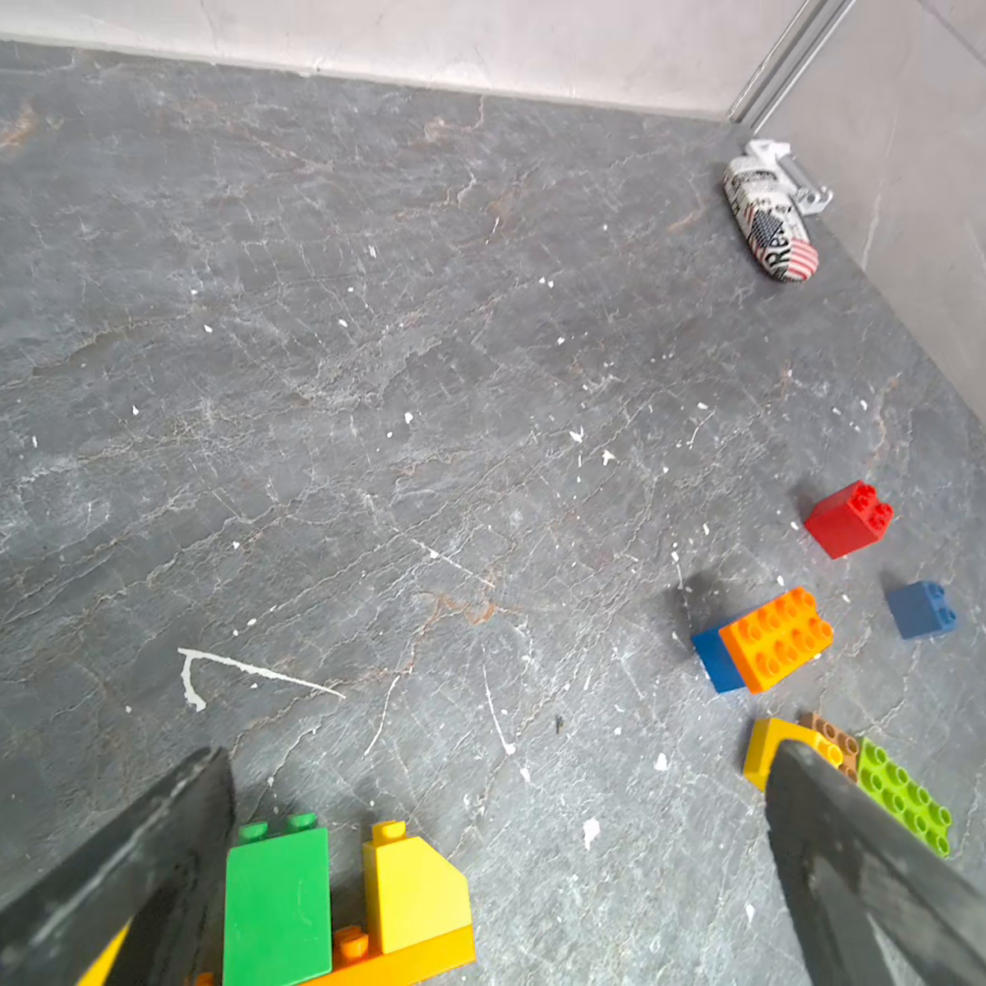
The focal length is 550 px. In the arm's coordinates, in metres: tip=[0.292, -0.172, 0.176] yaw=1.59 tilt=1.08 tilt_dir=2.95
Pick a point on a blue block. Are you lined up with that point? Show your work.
Blue block: at (710, 663)
Spot straight below the gripper: (354, 823)
Gap right in the image ≈ 0.186 m
Gap up in the image ≈ 0.074 m
Image right, in the arm's axes = (cos(yaw), sin(yaw)) = (cos(1.59), sin(1.59)) = (-0.019, 1.000)
Image up, in the arm's axes = (-sin(yaw), cos(yaw)) = (-1.000, -0.019)
Move = gap right × image right + gap up × image up = 0.186 × (-0.019, 1.000) + 0.074 × (-1.000, -0.019) = (-0.078, 0.185) m
New position = tip + move = (0.292, -0.172) + (-0.078, 0.185) = (0.214, 0.013) m
Distance to move = √((-0.078)² + 0.185²) = 0.201 m
Lined up (within 0.02 m)? 0.201 ≥ 0.02, so no
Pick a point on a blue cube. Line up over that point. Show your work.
Blue cube: at (921, 611)
Spot straight below the gripper: (354, 823)
Gap right in the image ≈ 0.365 m
Gap up in the image ≈ 0.121 m
Image right, in the arm's axes = (cos(yaw), sin(yaw)) = (cos(1.59), sin(1.59)) = (-0.019, 1.000)
Image up, in the arm's axes = (-sin(yaw), cos(yaw)) = (-1.000, -0.019)
Move = gap right × image right + gap up × image up = 0.365 × (-0.019, 1.000) + 0.121 × (-1.000, -0.019) = (-0.128, 0.363) m
New position = tip + move = (0.292, -0.172) + (-0.128, 0.363) = (0.164, 0.191) m
Distance to move = √((-0.128)² + 0.363²) = 0.385 m
Lined up to begin with (within 0.02 m)? 0.385 ≥ 0.02, so no
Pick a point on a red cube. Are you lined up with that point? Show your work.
Red cube: at (848, 517)
Spot straight below the gripper: (354, 823)
Gap right in the image ≈ 0.304 m
Gap up in the image ≈ 0.171 m
Image right, in the arm's axes = (cos(yaw), sin(yaw)) = (cos(1.59), sin(1.59)) = (-0.019, 1.000)
Image up, in the arm's axes = (-sin(yaw), cos(yaw)) = (-1.000, -0.019)
Move = gap right × image right + gap up × image up = 0.304 × (-0.019, 1.000) + 0.171 × (-1.000, -0.019) = (-0.177, 0.301) m
New position = tip + move = (0.292, -0.172) + (-0.177, 0.301) = (0.115, 0.129) m
Distance to move = √((-0.177)² + 0.301²) = 0.349 m
Lined up (within 0.02 m)? 0.349 ≥ 0.02, so no
